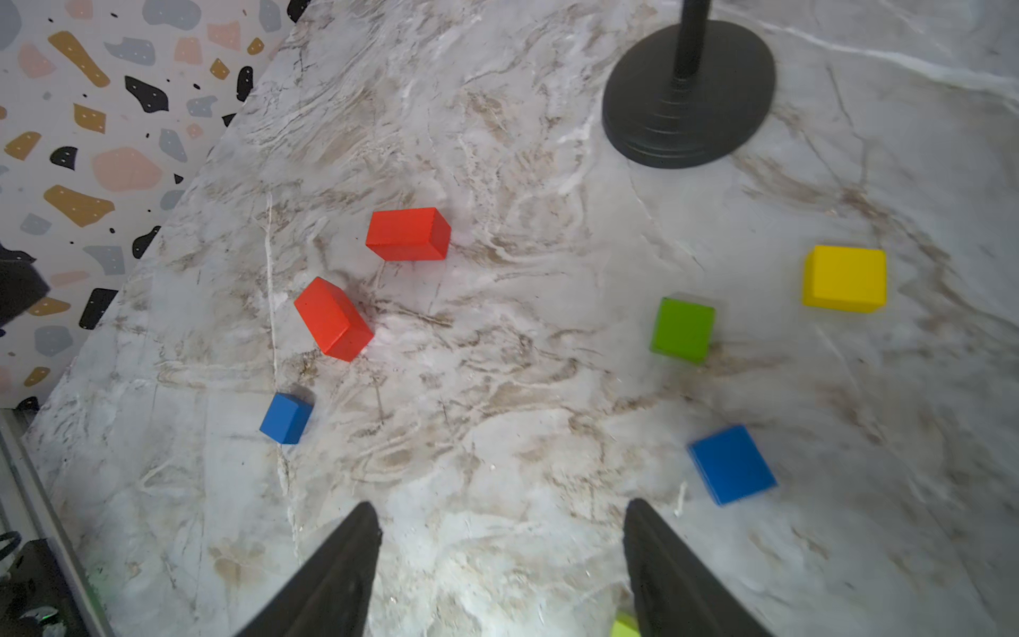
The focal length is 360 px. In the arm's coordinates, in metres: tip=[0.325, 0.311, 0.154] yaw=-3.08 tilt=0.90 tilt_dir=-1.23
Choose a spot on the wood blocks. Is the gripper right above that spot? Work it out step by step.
Wood blocks: at (731, 464)
Going straight down, the gripper lands at: (572, 490)
Error right in the image ≈ 0.083 m
Error up in the image ≈ 0.013 m
Image right, in the arm's axes = (cos(yaw), sin(yaw)) = (cos(-3.08), sin(-3.08)) = (-0.998, -0.062)
Image up, in the arm's axes = (-sin(yaw), cos(yaw)) = (0.062, -0.998)
Move = error right × image right + error up × image up = 0.083 × (-0.998, -0.062) + 0.013 × (0.062, -0.998) = (-0.082, -0.018) m
Goal = tip + move = (0.325, 0.311) + (-0.082, -0.018) = (0.243, 0.293) m
Distance to move = √((-0.082)² + (-0.018)²) = 0.084 m
Lined up (within 0.02 m)? 0.084 ≥ 0.02, so no
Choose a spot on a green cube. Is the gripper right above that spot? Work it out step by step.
Green cube: at (682, 330)
Going straight down, the gripper lands at: (572, 490)
Error right in the image ≈ 0.072 m
Error up in the image ≈ 0.081 m
Image right, in the arm's axes = (cos(yaw), sin(yaw)) = (cos(-3.08), sin(-3.08)) = (-0.998, -0.062)
Image up, in the arm's axes = (-sin(yaw), cos(yaw)) = (0.062, -0.998)
Move = error right × image right + error up × image up = 0.072 × (-0.998, -0.062) + 0.081 × (0.062, -0.998) = (-0.067, -0.085) m
Goal = tip + move = (0.325, 0.311) + (-0.067, -0.085) = (0.258, 0.226) m
Distance to move = √((-0.067)² + (-0.085)²) = 0.108 m
Lined up (within 0.02 m)? 0.108 ≥ 0.02, so no
